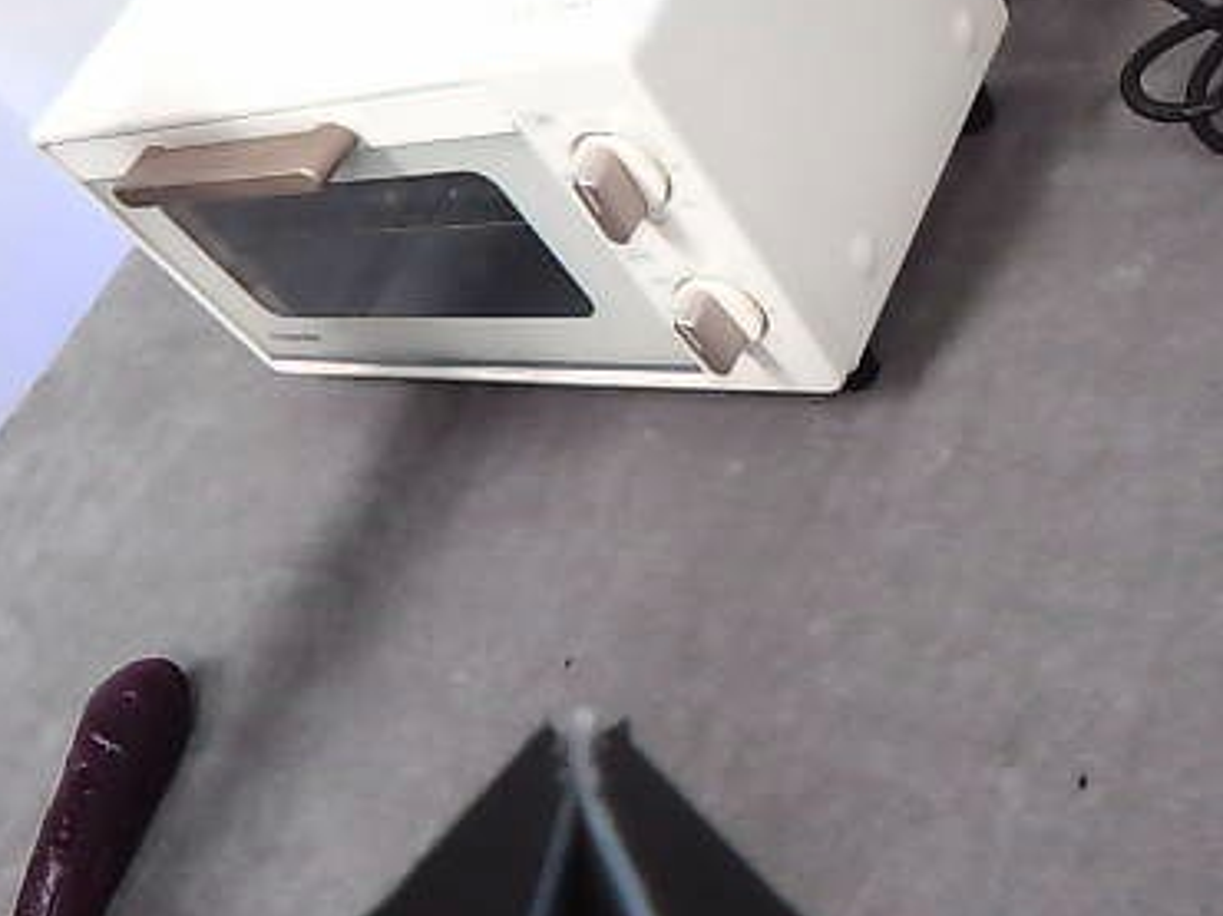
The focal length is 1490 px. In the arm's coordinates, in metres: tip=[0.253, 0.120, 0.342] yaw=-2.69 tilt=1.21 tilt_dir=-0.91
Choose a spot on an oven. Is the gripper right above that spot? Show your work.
Oven: at (566, 81)
Spot straight below the gripper: below the image
Offset right in the image: about -0.066 m
Offset up in the image: about 0.336 m
Image right, in the arm's axes = (cos(yaw), sin(yaw)) = (cos(-2.69), sin(-2.69)) = (-0.900, -0.436)
Image up, in the arm's axes = (-sin(yaw), cos(yaw)) = (0.436, -0.900)
Move = offset right * image right + offset up * image up = -0.066 * (-0.900, -0.436) + 0.336 * (0.436, -0.900) = (0.206, -0.274) m
Goal = tip + move = (0.253, 0.120) + (0.206, -0.274) = (0.459, -0.154) m
Distance to move = sqrt(0.206^2 + (-0.274)^2) = 0.343 m
Lined up (within 0.02 m)? 0.343 >= 0.02, so no
